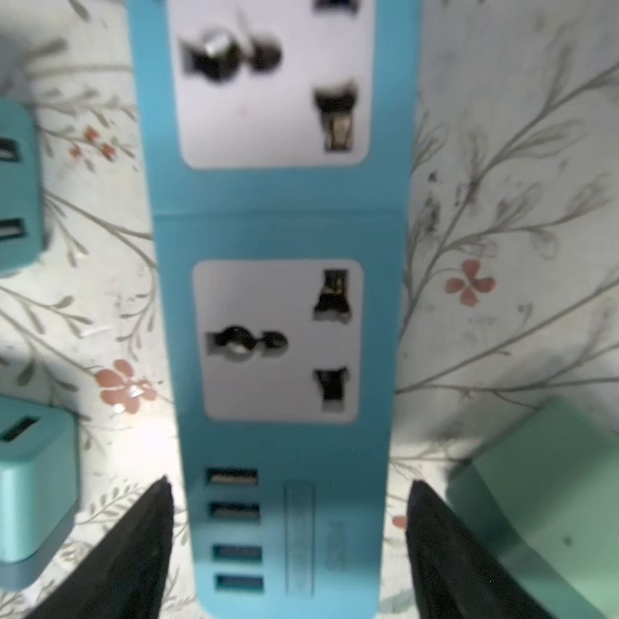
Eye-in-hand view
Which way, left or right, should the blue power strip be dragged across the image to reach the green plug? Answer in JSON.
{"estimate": "right"}
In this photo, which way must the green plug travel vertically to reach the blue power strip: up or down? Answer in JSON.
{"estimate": "up"}
